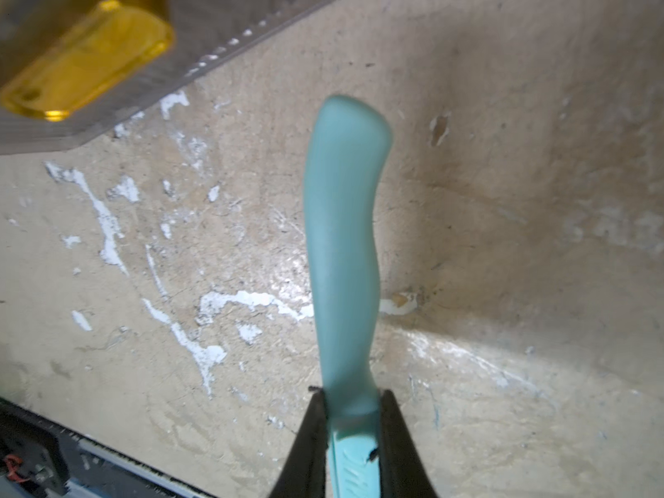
Depth reading at the spot at x=572, y=421? -> 0.11 m.
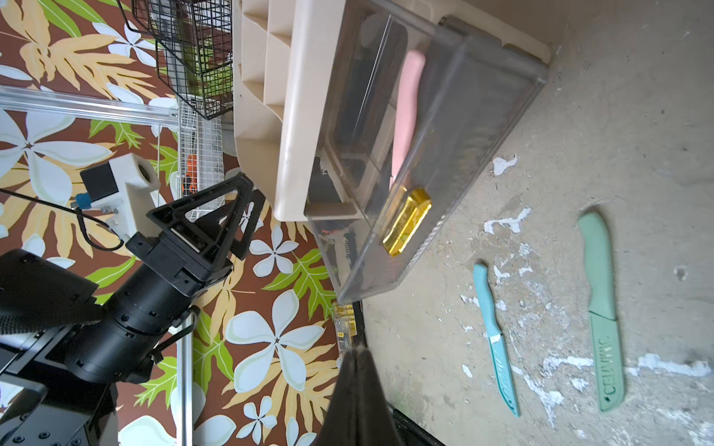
Depth reading at the light blue knife @ x=496, y=340? -> 0.32 m.
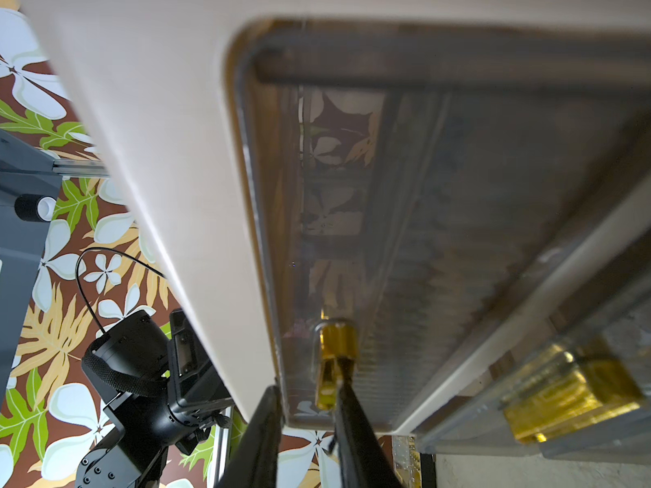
Depth reading at the gold handle @ x=333, y=358? -> 0.09 m.
